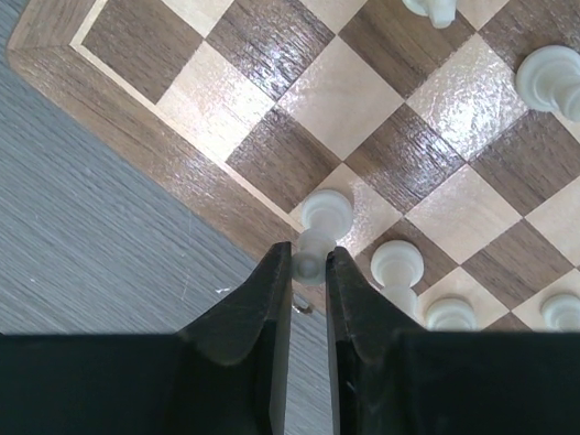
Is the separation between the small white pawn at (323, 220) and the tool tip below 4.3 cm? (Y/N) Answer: Y
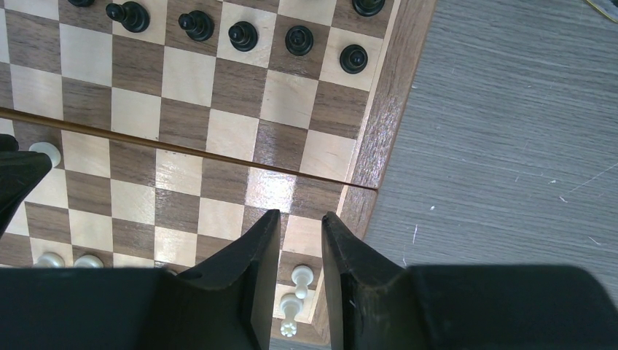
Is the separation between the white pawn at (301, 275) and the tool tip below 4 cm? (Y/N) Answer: N
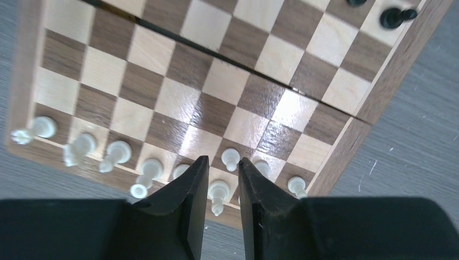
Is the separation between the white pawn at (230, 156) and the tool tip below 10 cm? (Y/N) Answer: Y
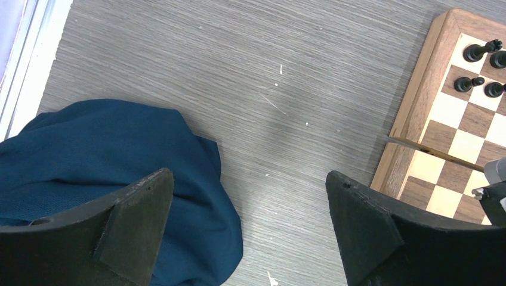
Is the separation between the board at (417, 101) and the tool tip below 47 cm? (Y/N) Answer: Y
